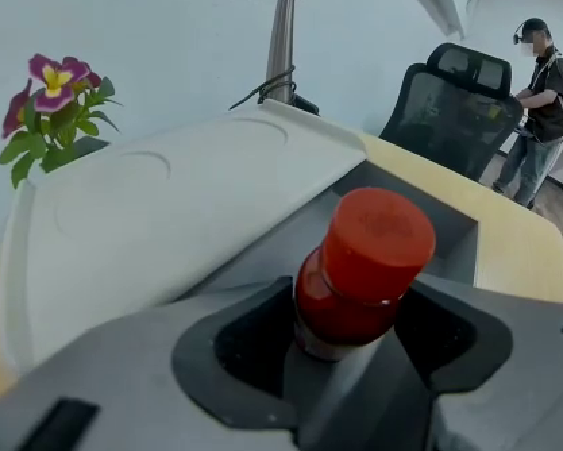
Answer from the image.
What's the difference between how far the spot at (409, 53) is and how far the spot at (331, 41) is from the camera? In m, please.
0.385 meters
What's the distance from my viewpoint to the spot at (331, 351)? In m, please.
0.099 meters
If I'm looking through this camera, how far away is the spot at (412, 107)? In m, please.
0.648 meters
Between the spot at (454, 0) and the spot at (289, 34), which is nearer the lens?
The spot at (289, 34)
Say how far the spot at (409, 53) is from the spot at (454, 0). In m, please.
0.705 meters
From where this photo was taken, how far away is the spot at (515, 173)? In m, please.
0.982 meters
